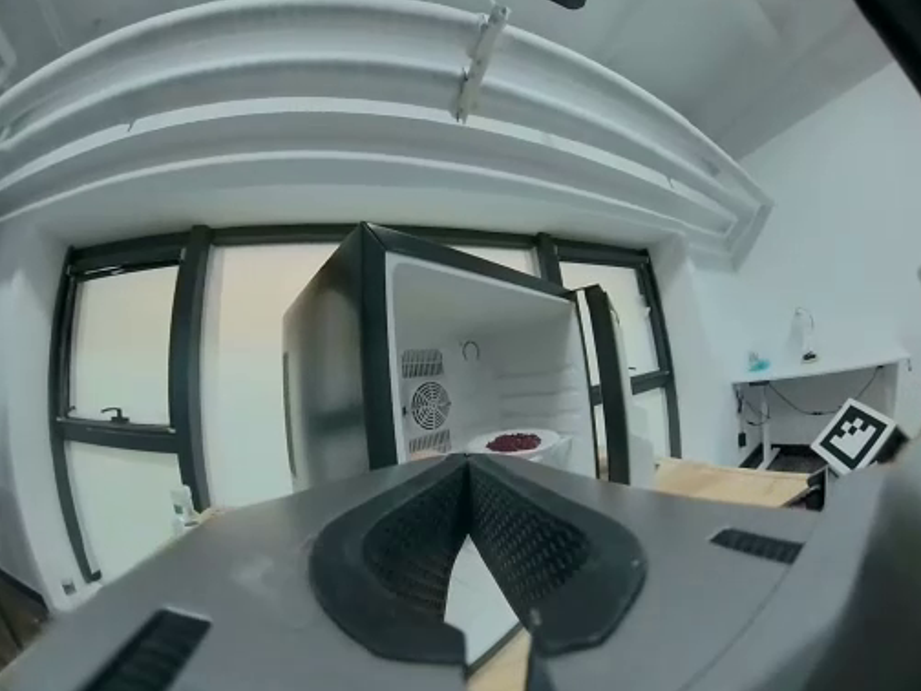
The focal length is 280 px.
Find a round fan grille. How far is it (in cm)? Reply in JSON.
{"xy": [428, 404], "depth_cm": 44.8}
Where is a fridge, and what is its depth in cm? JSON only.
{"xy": [421, 350], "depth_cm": 47.5}
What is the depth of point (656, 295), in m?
1.660
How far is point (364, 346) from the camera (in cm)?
18.9
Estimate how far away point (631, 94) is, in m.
0.758
